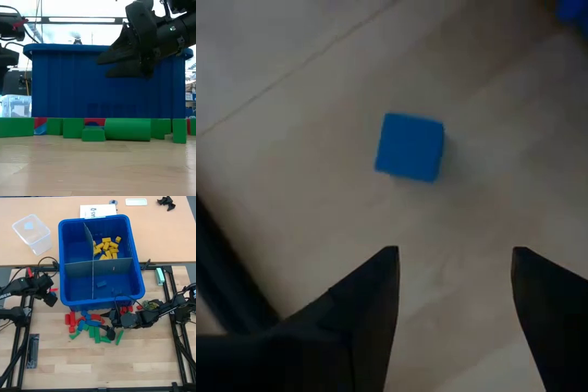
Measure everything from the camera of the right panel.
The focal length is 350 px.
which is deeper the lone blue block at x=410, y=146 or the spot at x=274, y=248 spot at x=274, y=248
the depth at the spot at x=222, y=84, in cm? 20.9
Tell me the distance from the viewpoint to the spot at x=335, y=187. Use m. 0.201
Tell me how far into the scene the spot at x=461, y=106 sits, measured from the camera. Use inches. 7.4
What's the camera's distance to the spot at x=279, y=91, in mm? 204
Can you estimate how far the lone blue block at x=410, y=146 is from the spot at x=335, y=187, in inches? 2.3
